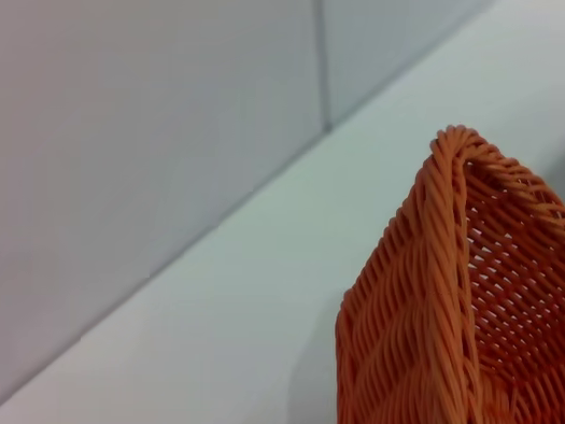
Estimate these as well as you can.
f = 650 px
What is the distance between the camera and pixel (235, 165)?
500 millimeters
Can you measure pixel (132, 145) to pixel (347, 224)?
175 millimeters
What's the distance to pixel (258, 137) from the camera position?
505 millimeters
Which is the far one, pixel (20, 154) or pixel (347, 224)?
Pixel (347, 224)
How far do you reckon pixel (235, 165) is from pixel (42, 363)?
195 millimeters
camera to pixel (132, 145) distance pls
413 millimeters
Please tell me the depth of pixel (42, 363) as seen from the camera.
452 millimeters
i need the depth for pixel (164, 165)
443 millimeters
